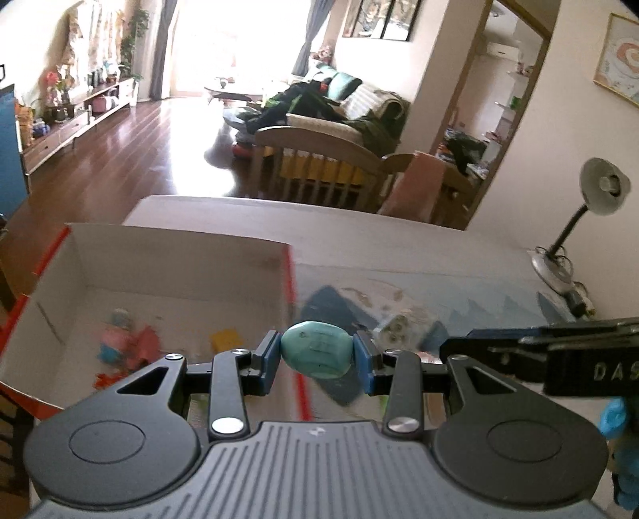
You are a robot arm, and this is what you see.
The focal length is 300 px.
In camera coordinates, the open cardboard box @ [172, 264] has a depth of 328 millimeters.
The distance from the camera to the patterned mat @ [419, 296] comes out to 491 millimeters.
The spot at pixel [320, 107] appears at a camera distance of 2019 millimeters.
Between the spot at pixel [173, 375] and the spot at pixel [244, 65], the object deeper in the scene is the spot at pixel [244, 65].
